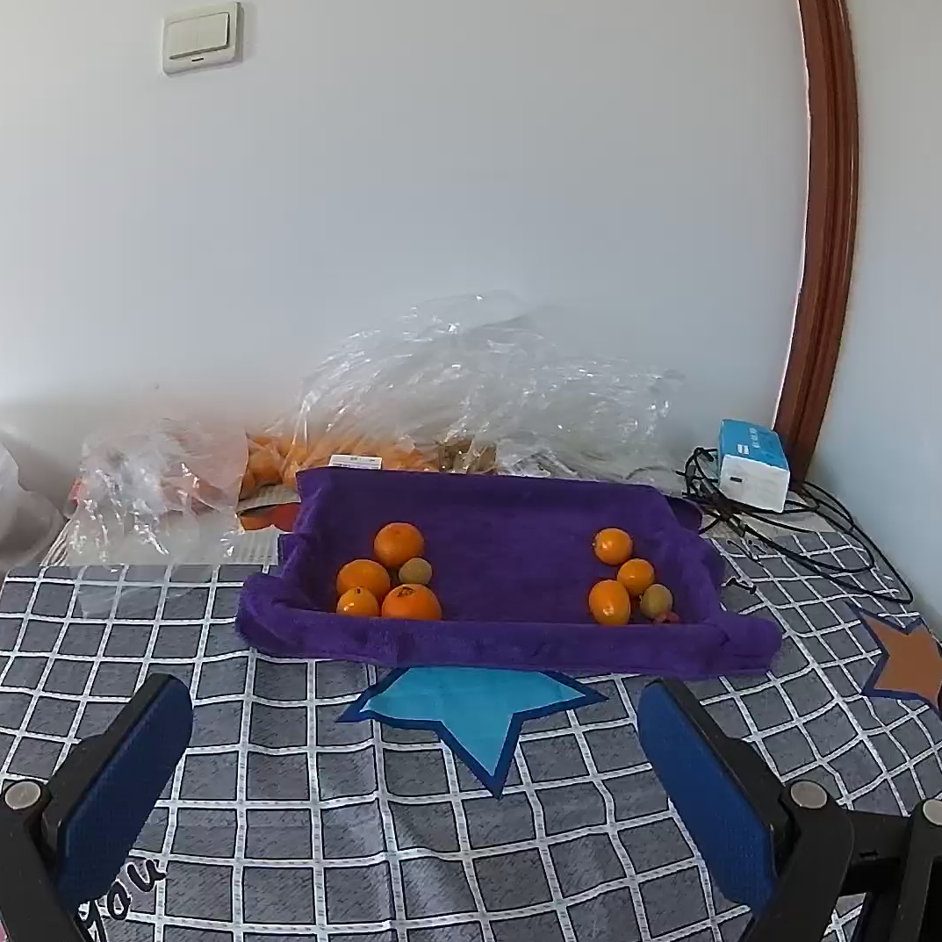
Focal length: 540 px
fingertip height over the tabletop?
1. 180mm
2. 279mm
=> 1
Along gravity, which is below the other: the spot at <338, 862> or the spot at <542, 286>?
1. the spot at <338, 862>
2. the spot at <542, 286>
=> 1
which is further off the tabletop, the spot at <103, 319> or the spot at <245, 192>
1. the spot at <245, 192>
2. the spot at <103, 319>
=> 1
